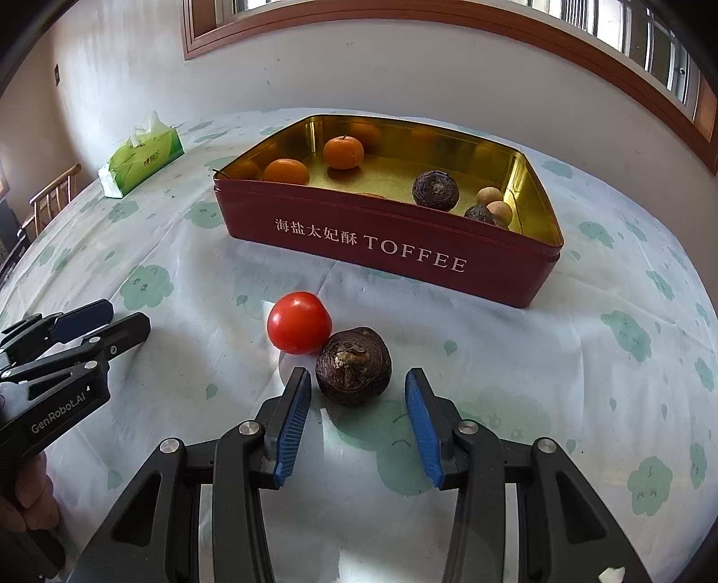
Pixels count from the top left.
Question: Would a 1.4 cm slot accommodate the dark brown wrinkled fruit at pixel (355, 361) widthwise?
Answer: no

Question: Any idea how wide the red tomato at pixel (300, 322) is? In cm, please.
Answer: I'd estimate 3.0 cm.

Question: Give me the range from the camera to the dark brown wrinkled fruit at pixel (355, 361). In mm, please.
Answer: 112 mm, roughly.

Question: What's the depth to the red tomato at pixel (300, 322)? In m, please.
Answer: 0.122 m, roughly.

